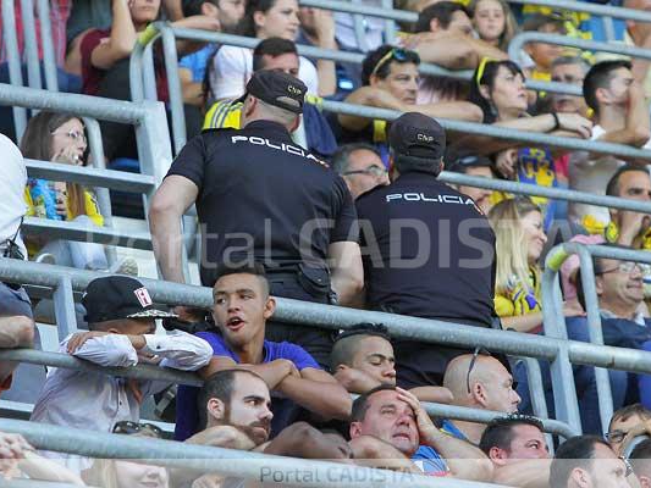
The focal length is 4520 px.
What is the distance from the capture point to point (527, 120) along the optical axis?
2356 centimetres

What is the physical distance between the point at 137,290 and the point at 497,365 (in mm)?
2405

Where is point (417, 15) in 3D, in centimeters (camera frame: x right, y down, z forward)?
(51, -127, 2516)

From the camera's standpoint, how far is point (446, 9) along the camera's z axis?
24.9 meters

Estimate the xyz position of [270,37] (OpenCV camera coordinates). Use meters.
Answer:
(-0.28, -1.05, 22.88)

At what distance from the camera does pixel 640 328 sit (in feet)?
70.2

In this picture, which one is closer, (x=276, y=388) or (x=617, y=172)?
(x=276, y=388)

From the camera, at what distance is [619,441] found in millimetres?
17372

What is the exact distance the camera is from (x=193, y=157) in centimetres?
1727

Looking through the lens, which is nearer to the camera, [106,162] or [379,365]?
[379,365]

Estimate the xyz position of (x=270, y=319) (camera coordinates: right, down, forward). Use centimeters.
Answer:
(-19, 27, 1603)

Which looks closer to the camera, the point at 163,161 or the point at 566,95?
the point at 163,161

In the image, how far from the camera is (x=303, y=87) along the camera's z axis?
18172 millimetres

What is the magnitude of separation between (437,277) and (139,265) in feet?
8.50

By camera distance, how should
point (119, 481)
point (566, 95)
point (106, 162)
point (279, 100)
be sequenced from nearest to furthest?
point (119, 481) < point (279, 100) < point (106, 162) < point (566, 95)

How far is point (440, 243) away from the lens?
59.3ft

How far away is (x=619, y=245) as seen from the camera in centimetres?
2261

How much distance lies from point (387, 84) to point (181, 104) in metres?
2.32

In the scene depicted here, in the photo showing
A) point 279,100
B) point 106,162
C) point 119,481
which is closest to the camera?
point 119,481

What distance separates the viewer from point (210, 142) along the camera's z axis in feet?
57.3

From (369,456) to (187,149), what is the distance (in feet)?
10.6

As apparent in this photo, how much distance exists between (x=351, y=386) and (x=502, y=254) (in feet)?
19.7

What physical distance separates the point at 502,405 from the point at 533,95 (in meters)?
8.57
